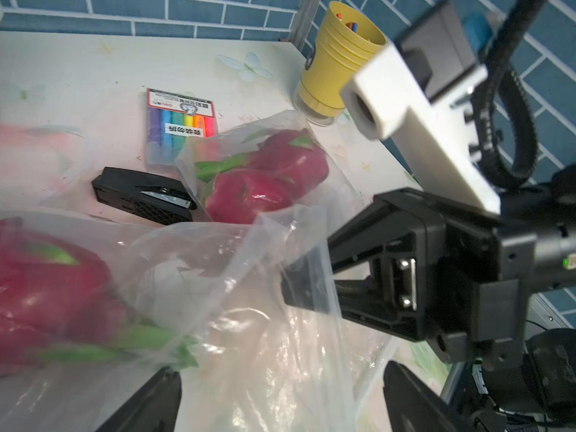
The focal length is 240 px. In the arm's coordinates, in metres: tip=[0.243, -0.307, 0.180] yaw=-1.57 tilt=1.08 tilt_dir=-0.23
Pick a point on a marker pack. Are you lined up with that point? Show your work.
Marker pack: at (175, 127)
Spot straight below the gripper: (210, 385)
Error right in the image ≈ -0.094 m
Error up in the image ≈ 0.280 m
Image right, in the arm's axes = (cos(yaw), sin(yaw)) = (cos(-1.57), sin(-1.57)) = (0.001, -1.000)
Image up, in the arm's axes = (-sin(yaw), cos(yaw)) = (1.000, 0.001)
Move = error right · image right + error up · image up = -0.094 · (0.001, -1.000) + 0.280 · (1.000, 0.001) = (0.280, 0.094) m
Target = tip + move = (0.243, -0.307) + (0.280, 0.094) = (0.523, -0.213) m
Length of the move = √(0.280² + 0.094²) = 0.295 m
Lined up (within 0.02 m)? 0.295 ≥ 0.02, so no
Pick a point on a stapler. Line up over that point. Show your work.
Stapler: at (142, 198)
Spot straight below the gripper: (210, 385)
Error right in the image ≈ -0.098 m
Error up in the image ≈ 0.153 m
Image right, in the arm's axes = (cos(yaw), sin(yaw)) = (cos(-1.57), sin(-1.57)) = (0.001, -1.000)
Image up, in the arm's axes = (-sin(yaw), cos(yaw)) = (1.000, 0.001)
Move = error right · image right + error up · image up = -0.098 · (0.001, -1.000) + 0.153 · (1.000, 0.001) = (0.153, 0.098) m
Target = tip + move = (0.243, -0.307) + (0.153, 0.098) = (0.396, -0.209) m
Length of the move = √(0.153² + 0.098²) = 0.182 m
Lined up before the move (within 0.02 m)? 0.182 ≥ 0.02, so no
